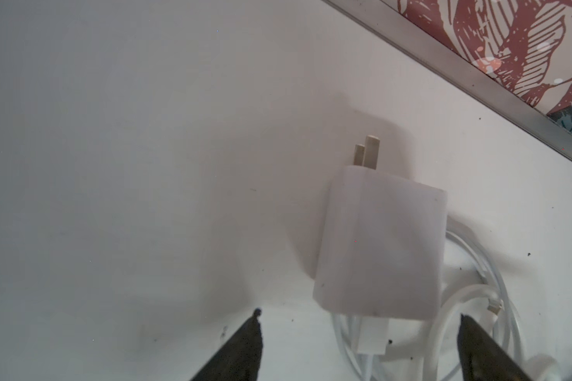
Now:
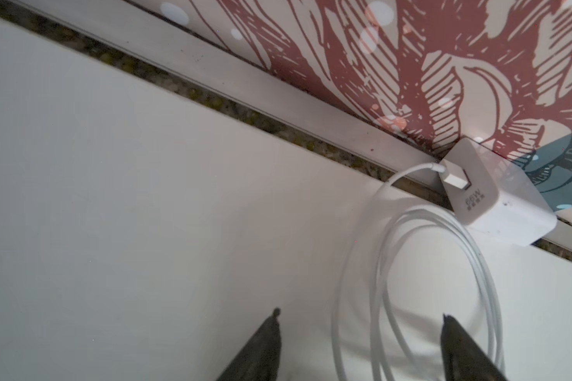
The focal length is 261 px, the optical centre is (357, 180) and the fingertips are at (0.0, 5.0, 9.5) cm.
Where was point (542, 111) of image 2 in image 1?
out of view
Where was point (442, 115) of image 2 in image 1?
[535, 57]
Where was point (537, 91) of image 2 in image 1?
out of view
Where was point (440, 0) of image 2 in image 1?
out of view
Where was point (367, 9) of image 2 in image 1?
out of view
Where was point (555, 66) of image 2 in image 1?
out of view
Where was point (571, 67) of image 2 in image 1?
out of view
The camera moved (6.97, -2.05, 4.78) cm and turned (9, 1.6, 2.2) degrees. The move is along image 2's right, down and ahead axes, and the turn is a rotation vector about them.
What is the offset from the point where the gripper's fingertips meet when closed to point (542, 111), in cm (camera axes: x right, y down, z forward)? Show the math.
Match in image 1: out of view, so can't triangulate
Depth ≈ 13.9 cm
Right of the camera ≈ 9.8 cm
Down from the camera ≈ -3.4 cm
From the fingertips = (right, down, depth) - fingertips = (9.8, -3.4, 13.9) - (0.0, 5.0, 9.5) = (9.8, -8.4, 4.4) cm
Between the fingers? no
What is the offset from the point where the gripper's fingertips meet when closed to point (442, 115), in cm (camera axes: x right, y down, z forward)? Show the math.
Match in image 1: (535, 57)
Lens distortion: small
With the camera's turn undone = (535, 57) rotated by (-9, -1.6, -2.2) degrees = (511, 100)
Parallax in x = 511 - 442 = 69 px
Pixels from centre = 511 - 357 = 154 px
Depth = (focal length × move right - pixels from centre × move ahead) / parallax = (261 × 6.97 - 154 × 4.78) / 69 = (1819.17 - 736.12) / 69 = 1083.05 / 69 = 15.7 cm
Right of the camera ≈ 5.1 cm
Down from the camera ≈ -3.6 cm
From the fingertips = (right, down, depth) - fingertips = (5.1, -3.6, 15.7) - (0.0, 5.0, 9.5) = (5.1, -8.6, 6.2) cm
Between the fingers? no
